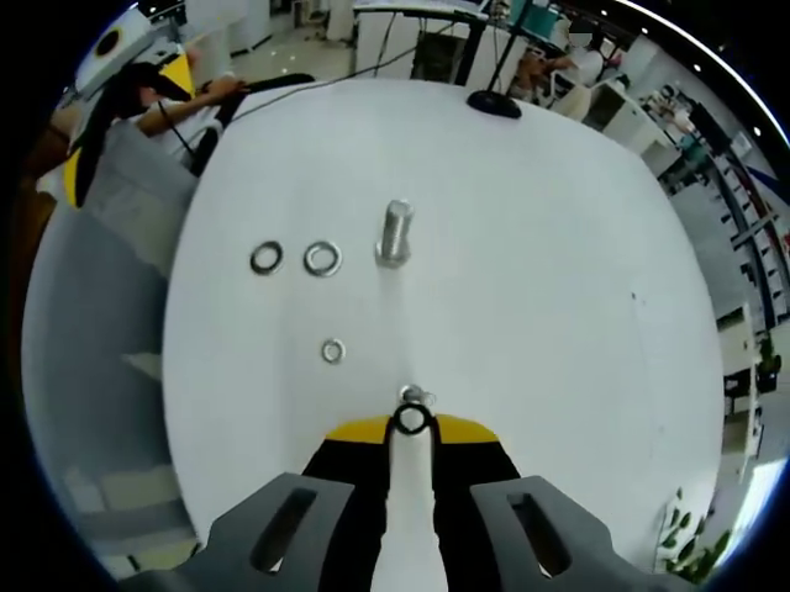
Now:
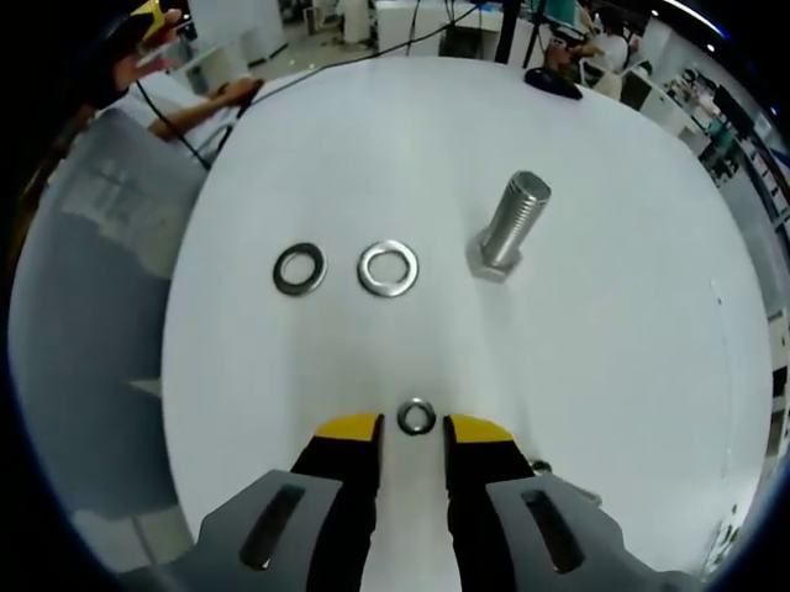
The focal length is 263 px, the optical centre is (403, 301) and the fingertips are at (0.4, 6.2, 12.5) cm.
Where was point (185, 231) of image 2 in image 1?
[182, 229]
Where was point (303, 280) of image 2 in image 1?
[269, 265]
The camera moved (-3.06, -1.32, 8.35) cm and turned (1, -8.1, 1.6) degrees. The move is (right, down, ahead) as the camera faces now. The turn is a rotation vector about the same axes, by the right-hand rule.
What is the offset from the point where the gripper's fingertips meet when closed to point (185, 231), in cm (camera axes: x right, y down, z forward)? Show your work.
Match in image 1: (182, 229)
Lens distortion: too large to triangulate
Estimated depth ≈ 16.9 cm
Right of the camera ≈ -19.6 cm
Down from the camera ≈ -6.3 cm
From the fingertips = (right, down, depth) - fingertips = (-19.6, -6.3, 16.9) - (0.4, 6.2, 12.5) = (-20.0, -12.5, 4.4) cm
Between the fingers? no
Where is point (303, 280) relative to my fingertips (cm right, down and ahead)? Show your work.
Match in image 1: (269, 265)
Lens distortion: too large to triangulate
Estimated depth ≈ 14.8 cm
Right of the camera ≈ -6.0 cm
Down from the camera ≈ -1.3 cm
From the fingertips = (right, down, depth) - fingertips = (-6.0, -1.3, 14.8) - (0.4, 6.2, 12.5) = (-6.4, -7.5, 2.3) cm
Between the fingers? no
